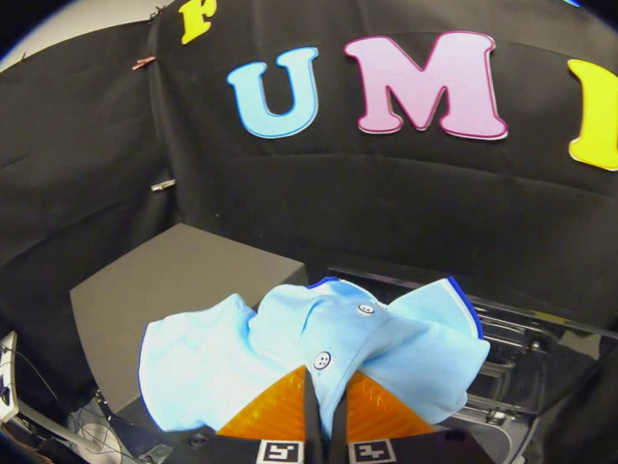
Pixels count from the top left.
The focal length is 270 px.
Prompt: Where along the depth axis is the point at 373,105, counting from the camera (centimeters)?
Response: 60.1

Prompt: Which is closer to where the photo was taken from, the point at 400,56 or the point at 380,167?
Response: point at 400,56

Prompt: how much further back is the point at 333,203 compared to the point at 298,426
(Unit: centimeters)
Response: 74.1

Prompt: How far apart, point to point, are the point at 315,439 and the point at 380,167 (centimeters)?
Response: 69.8

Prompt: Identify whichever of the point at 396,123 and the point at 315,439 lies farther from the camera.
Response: point at 396,123

